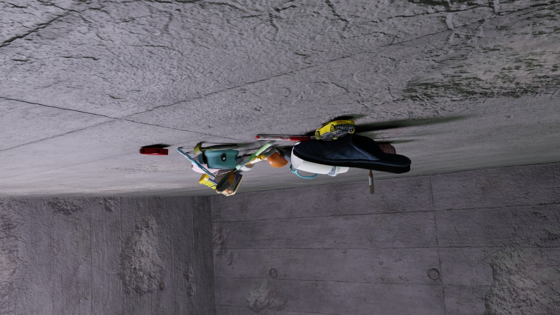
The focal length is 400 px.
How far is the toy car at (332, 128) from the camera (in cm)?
80.9
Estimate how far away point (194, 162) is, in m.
1.038
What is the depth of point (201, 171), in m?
1.131
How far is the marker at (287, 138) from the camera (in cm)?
92.2
